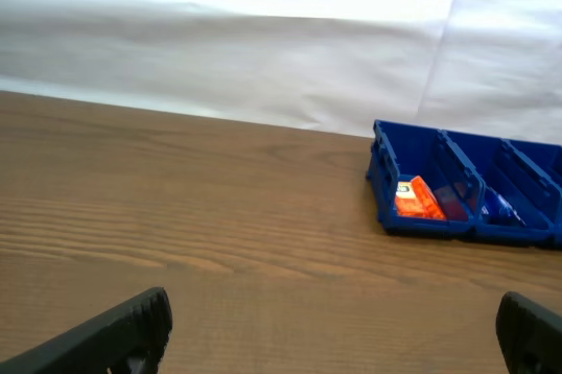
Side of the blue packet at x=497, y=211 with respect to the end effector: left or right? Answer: right
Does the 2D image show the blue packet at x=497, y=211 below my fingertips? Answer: no
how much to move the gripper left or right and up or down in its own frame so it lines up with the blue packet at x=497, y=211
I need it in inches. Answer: 7.5 inches to the right and 5.5 inches down
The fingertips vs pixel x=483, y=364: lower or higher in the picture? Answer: higher
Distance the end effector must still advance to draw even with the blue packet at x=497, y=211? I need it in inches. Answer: about 11.8 inches
